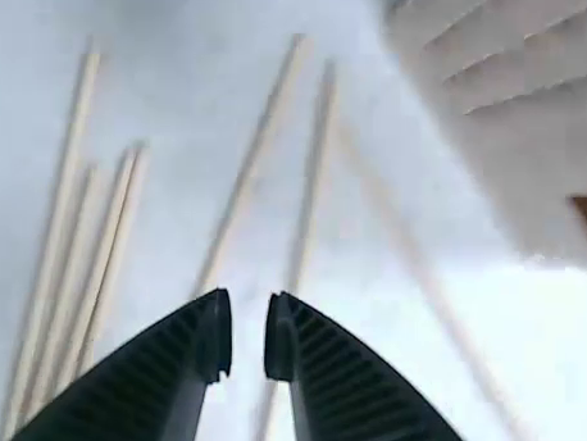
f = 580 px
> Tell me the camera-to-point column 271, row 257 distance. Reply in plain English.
From the viewpoint of this photo, point column 271, row 257 is 258 mm away.
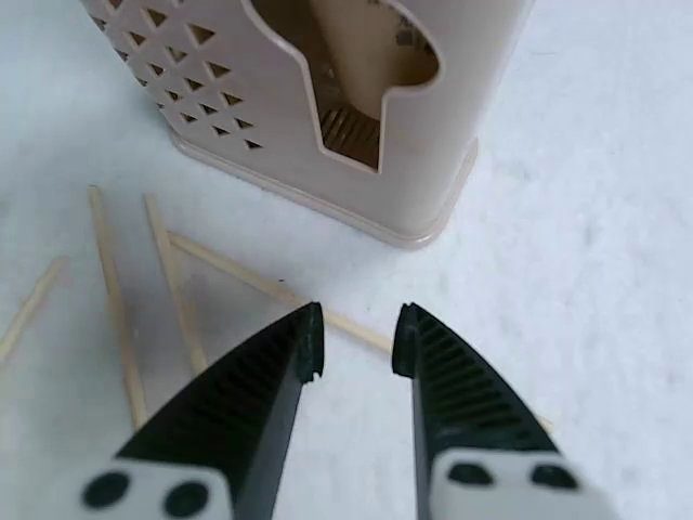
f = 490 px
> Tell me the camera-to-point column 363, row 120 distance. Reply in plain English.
From the viewpoint of this photo, point column 363, row 120 is 160 mm away.
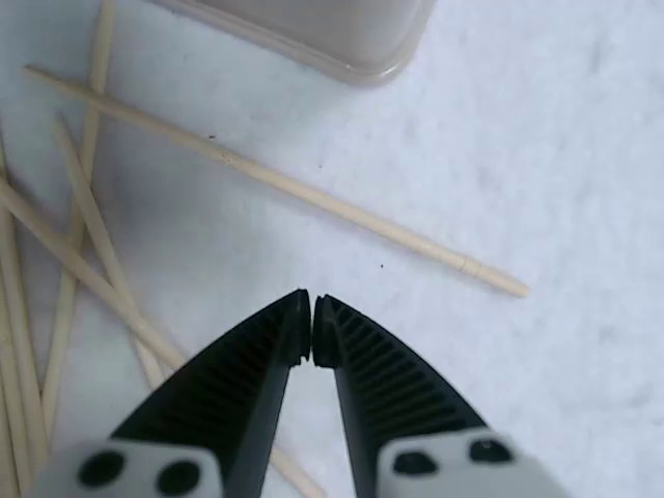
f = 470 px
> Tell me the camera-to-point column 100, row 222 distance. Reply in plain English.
From the viewpoint of this photo, point column 100, row 222 is 173 mm away.
